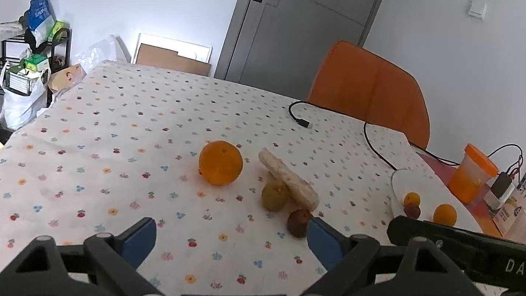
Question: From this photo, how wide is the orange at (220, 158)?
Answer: 4.1 centimeters

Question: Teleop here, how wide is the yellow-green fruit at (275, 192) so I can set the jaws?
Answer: 2.5 centimeters

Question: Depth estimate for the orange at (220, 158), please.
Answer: 25.2 centimeters

